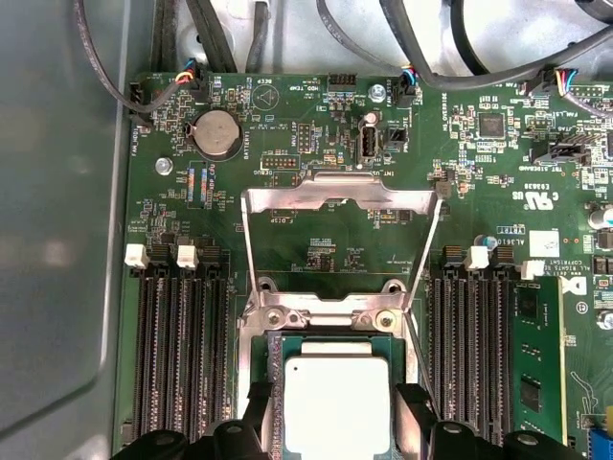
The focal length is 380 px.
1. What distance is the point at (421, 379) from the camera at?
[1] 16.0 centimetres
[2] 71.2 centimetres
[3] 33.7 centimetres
1
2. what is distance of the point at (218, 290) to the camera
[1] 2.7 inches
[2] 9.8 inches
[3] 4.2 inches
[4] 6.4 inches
4
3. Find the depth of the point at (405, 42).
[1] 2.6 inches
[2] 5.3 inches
2
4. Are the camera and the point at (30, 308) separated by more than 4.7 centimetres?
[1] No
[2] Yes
2
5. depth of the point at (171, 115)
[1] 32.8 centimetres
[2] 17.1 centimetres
2
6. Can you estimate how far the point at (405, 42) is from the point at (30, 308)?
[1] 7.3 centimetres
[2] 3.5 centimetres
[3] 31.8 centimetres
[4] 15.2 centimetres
4
